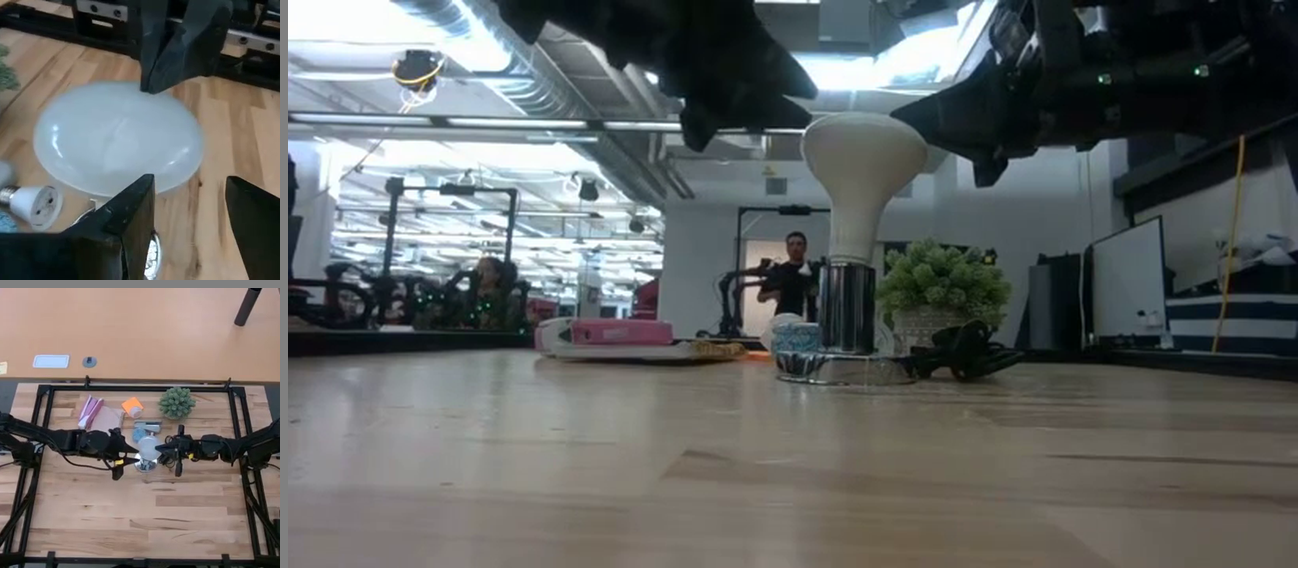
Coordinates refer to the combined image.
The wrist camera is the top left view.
Looking at the picture, what's the actual width of the small spare bulb seen at column 29, row 200?
=> 0.036 meters
What length does the small spare bulb seen at column 29, row 200 have?
=> 0.050 meters
